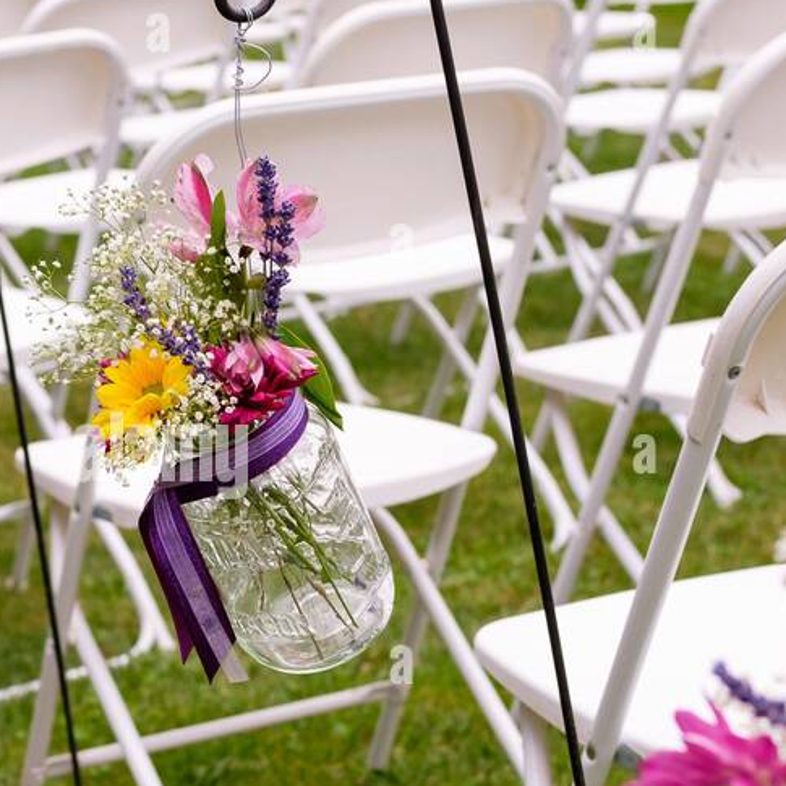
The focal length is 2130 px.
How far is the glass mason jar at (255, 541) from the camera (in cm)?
189.2
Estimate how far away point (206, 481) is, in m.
1.857
